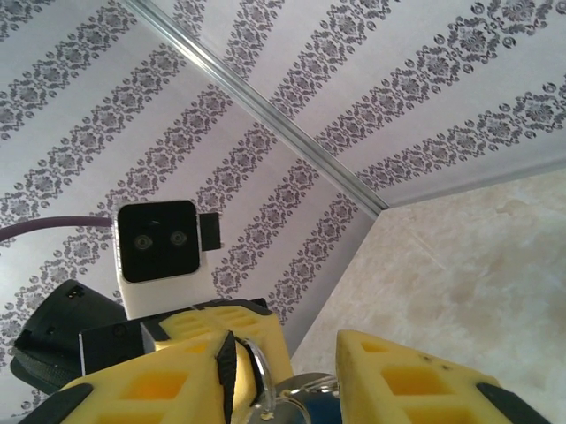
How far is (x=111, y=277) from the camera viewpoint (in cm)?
69.2

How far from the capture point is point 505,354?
1.165 ft

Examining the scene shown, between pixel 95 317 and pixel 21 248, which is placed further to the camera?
pixel 21 248

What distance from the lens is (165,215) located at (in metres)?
0.19

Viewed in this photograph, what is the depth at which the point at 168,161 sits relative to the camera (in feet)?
2.48

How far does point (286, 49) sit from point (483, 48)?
0.34m

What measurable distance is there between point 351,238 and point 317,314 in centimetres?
20.4

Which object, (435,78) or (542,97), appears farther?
(435,78)

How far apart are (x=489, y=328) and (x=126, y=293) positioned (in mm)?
388

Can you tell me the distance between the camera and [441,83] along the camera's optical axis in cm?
51.0

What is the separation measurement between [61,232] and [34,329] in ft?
1.78

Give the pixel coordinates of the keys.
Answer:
[323, 413]

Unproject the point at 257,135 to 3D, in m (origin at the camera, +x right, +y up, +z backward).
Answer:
(-0.060, 0.191, -0.829)

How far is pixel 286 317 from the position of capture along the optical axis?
79.6 cm

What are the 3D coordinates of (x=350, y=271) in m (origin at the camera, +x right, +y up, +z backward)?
(0.150, -0.125, -0.775)

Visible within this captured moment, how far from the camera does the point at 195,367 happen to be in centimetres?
7.0

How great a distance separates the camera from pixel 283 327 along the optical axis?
0.79 m

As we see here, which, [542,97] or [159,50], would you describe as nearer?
[542,97]
